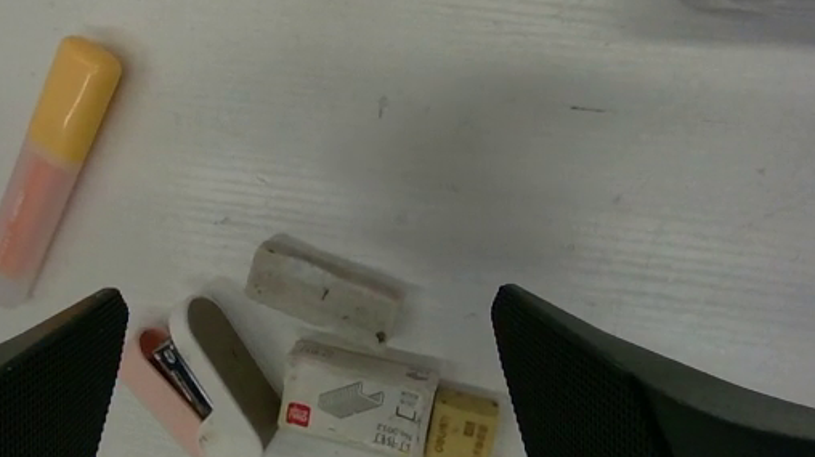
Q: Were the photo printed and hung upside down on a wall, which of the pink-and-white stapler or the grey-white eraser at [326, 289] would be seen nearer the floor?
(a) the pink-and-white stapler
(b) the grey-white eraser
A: b
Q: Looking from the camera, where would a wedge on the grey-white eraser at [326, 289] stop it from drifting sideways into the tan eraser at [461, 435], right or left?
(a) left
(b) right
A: b
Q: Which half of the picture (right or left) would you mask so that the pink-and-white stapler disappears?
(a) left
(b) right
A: a
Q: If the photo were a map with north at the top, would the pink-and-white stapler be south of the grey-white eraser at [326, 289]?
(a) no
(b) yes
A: b
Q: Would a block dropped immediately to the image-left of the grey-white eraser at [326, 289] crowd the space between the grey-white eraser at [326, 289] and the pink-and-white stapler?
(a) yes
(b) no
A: a
